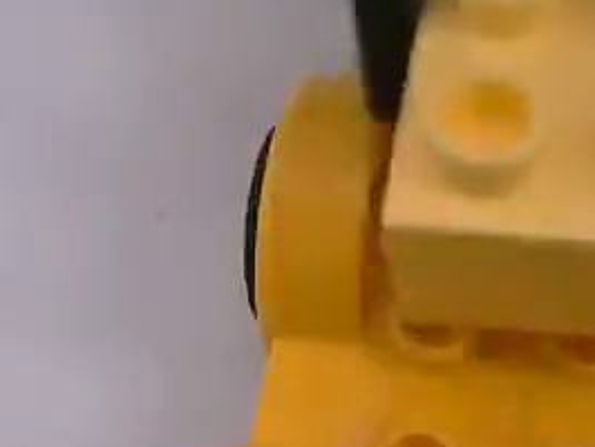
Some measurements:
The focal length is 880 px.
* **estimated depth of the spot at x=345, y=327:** 10 centimetres
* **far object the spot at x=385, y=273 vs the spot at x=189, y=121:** the spot at x=189, y=121
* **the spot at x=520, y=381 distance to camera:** 9 centimetres
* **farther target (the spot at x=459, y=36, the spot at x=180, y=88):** the spot at x=180, y=88
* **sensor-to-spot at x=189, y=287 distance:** 13 centimetres
